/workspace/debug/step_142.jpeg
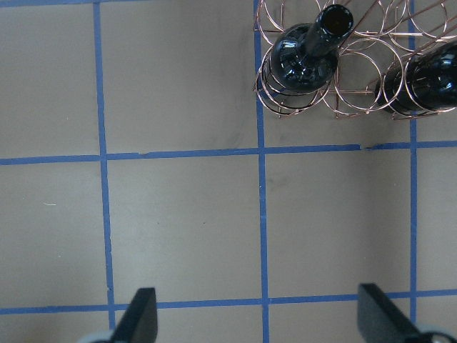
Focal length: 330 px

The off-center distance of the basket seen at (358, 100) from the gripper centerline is 18 cm right.
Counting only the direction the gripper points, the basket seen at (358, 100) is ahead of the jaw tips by 36 cm.
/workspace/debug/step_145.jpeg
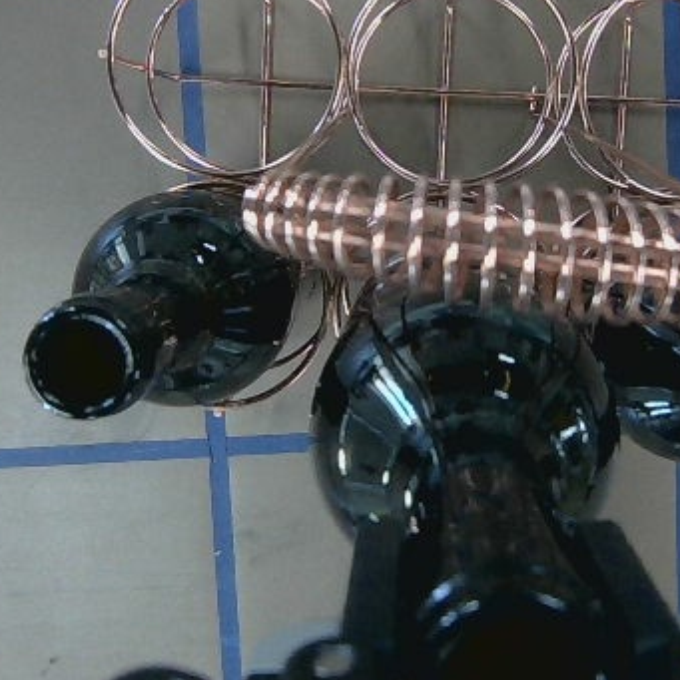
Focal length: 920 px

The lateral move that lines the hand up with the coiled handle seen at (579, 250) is 1 cm right.
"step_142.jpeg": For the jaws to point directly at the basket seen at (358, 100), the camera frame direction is up.
